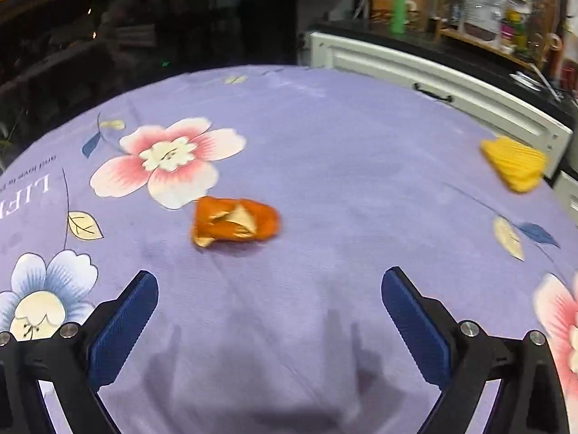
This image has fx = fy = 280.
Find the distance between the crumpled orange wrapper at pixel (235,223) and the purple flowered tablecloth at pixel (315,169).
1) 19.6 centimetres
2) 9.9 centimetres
2
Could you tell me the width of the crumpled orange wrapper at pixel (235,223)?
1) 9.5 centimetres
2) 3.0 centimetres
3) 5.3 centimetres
2
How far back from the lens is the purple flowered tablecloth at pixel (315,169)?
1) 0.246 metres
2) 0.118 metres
1
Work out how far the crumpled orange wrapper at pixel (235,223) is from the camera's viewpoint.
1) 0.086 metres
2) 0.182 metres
2
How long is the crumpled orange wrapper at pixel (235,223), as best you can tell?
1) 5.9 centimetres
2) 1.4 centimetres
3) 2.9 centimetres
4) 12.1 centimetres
1
